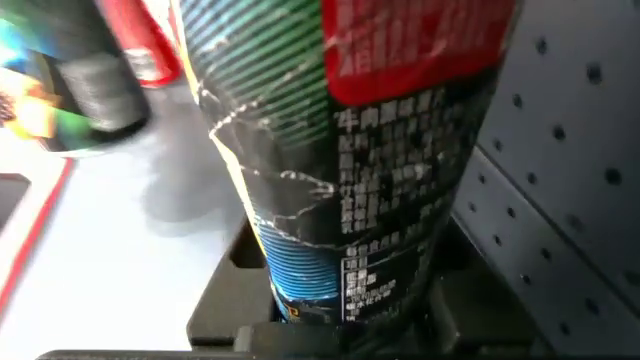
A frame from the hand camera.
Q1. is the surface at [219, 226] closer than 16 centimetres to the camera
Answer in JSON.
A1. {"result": false}

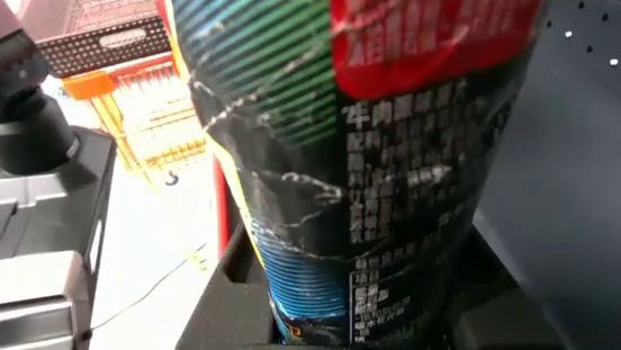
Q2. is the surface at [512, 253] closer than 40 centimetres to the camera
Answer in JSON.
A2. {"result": true}

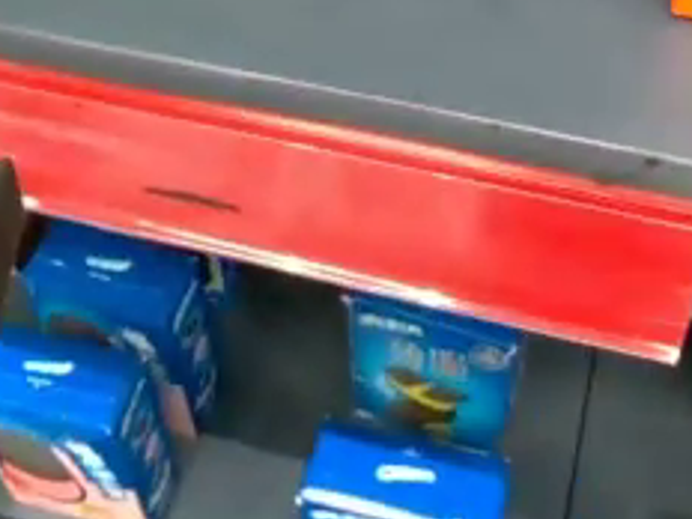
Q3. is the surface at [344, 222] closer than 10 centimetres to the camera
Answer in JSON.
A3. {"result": false}

